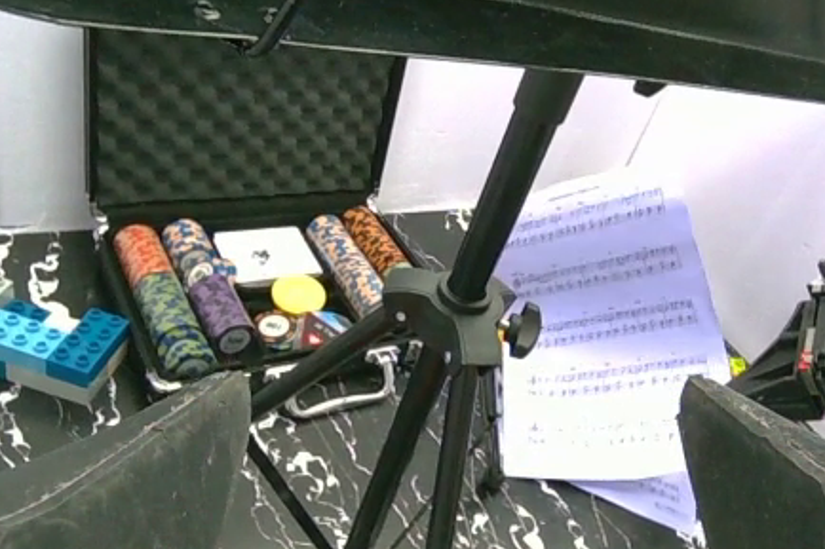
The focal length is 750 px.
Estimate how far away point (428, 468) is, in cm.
63.3
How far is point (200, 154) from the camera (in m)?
0.709
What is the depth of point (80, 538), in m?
0.087
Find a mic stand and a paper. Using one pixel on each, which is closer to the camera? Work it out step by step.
Mic stand: at (451, 310), depth ≈ 34.0 cm
Paper: at (603, 253), depth ≈ 68.9 cm
Comparison: 34.0 < 68.9
Closer to the camera: mic stand
